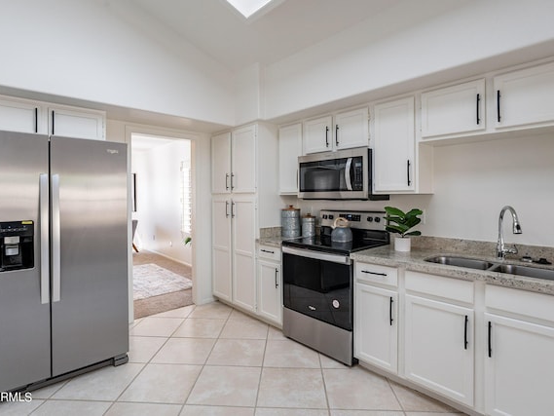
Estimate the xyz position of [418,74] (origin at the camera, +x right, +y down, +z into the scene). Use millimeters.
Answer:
(972, -919, 2142)

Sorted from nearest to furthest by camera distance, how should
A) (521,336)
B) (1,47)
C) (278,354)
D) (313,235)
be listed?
(521,336)
(1,47)
(278,354)
(313,235)

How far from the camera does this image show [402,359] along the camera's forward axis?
2180 mm

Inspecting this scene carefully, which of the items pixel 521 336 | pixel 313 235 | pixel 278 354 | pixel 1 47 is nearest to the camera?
pixel 521 336

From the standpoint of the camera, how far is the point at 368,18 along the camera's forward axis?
240 centimetres

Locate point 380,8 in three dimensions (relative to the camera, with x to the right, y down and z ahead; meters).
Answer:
(0.76, -1.48, 2.30)

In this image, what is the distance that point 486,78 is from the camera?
2.03 meters

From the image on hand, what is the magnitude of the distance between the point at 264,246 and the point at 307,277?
663 mm

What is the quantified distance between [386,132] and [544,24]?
1.09 meters

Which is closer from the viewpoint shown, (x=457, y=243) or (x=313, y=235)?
(x=457, y=243)

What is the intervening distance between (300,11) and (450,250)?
7.41 ft

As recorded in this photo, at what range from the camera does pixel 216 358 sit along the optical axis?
8.63 feet

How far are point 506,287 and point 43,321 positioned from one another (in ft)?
9.70

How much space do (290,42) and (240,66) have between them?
2.30 ft

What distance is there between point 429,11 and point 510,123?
911 mm

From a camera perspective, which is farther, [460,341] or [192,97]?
[192,97]

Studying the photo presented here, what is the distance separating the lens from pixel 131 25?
8.67 feet

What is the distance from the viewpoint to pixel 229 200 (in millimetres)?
3662

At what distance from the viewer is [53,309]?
2179mm

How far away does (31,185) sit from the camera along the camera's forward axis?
2092mm

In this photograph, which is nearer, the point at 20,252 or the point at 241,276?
the point at 20,252

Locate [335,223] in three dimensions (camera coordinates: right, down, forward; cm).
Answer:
(57, 15, 301)

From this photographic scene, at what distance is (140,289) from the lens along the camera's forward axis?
4543 millimetres
